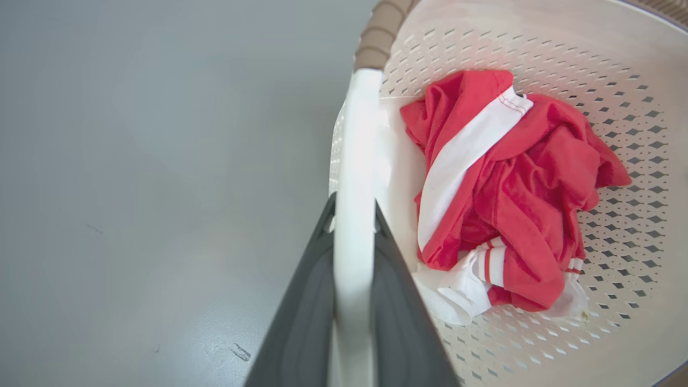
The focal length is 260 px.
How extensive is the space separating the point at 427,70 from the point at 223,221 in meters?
0.194

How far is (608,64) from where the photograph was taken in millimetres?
170

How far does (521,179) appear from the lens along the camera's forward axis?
0.172 meters

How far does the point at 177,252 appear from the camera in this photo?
0.211 m

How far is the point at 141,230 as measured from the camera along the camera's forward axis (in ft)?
0.680

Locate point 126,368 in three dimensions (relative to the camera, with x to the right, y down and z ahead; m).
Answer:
(-0.177, 0.149, 0.203)

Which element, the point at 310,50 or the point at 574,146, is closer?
the point at 574,146

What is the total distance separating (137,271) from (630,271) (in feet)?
1.275

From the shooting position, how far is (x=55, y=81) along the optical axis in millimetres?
203

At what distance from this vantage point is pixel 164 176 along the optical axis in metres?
0.212

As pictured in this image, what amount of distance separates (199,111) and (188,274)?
13.5cm

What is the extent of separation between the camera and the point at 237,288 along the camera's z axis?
0.218 metres

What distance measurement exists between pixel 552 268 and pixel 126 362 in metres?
0.333

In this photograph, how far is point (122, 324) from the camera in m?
0.203

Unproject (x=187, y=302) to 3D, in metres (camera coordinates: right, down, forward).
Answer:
(-0.127, 0.096, 0.212)

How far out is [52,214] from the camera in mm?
197

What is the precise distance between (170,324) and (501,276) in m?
0.256

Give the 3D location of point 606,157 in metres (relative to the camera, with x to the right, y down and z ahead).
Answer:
(0.199, -0.022, 0.191)

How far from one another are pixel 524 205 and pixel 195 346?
273 millimetres

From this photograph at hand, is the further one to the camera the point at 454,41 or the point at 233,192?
the point at 233,192
